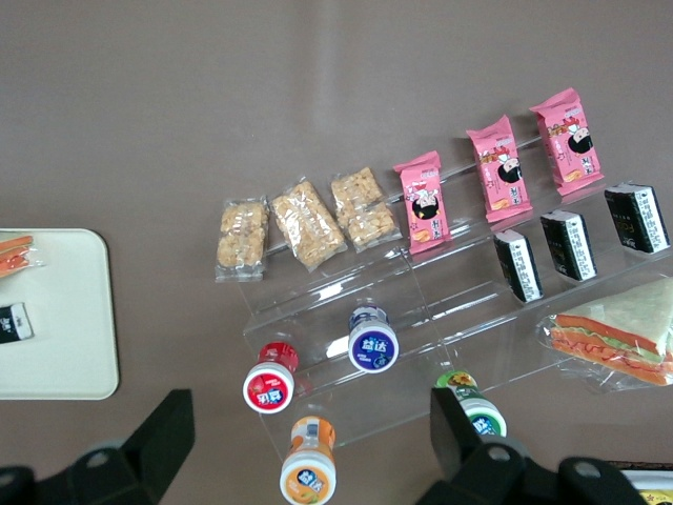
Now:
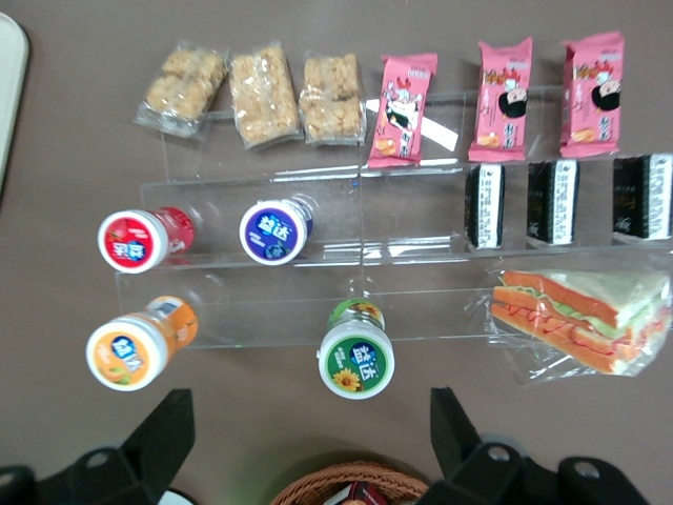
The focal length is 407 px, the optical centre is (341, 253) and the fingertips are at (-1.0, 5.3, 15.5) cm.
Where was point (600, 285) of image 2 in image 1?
[634, 317]
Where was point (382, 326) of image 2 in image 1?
[480, 391]
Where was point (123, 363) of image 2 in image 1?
[310, 488]
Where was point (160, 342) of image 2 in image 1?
[328, 462]
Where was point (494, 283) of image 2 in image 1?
[549, 325]
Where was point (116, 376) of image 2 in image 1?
[307, 499]
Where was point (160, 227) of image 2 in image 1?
[285, 371]
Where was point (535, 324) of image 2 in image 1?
[594, 354]
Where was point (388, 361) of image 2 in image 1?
[500, 423]
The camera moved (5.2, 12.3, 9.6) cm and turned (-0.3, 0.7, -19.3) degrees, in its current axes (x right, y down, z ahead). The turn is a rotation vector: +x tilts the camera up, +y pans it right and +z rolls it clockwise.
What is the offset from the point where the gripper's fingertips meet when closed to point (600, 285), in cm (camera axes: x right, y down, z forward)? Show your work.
Match in image 1: (634, 317)
Lens distortion: small
With the camera's turn undone = (634, 317) rotated by (0.3, -0.7, 19.3) degrees = (589, 406)
Disparity in y = 406 - 285 = 121 px
Pixels from centre = 406 - 253 = 153 px
Depth = (focal length × move down - pixels from centre × move ahead) / disparity = (407 × 12.3 - 153 × 9.6) / 121 = (5006.1 - 1468.8) / 121 = 3537.3 / 121 = 29.2 cm
Right of the camera ≈ 18.8 cm
Down from the camera ≈ 2.4 cm
Offset = (right, down, depth) - fingertips = (18.8, 2.4, 29.2) - (-1.0, 5.3, 15.5) = (19.8, -2.9, 13.7) cm
Between the fingers? no
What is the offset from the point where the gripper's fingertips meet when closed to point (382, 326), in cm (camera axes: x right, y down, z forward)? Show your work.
Match in image 1: (480, 391)
Lens distortion: small
With the camera's turn undone = (480, 391) rotated by (0.3, -0.7, 19.3) degrees = (422, 425)
Disparity in y = 425 - 326 = 99 px
Pixels from centre = 425 - 253 = 172 px
Depth = (focal length × move down - pixels from centre × move ahead) / disparity = (407 × 12.3 - 172 × 9.6) / 99 = (5006.1 - 1651.2) / 99 = 3354.9 / 99 = 33.9 cm
Right of the camera = (x - centre x) × depth / focal length = (382 - 341) × 33.9 / 407 = 3.4 cm
Down from the camera = (y - centre y) × depth / focal length = (326 - 253) × 33.9 / 407 = 6.1 cm
Offset = (right, down, depth) - fingertips = (3.4, 6.1, 33.9) - (-1.0, 5.3, 15.5) = (4.4, 0.8, 18.4) cm
Between the fingers? no
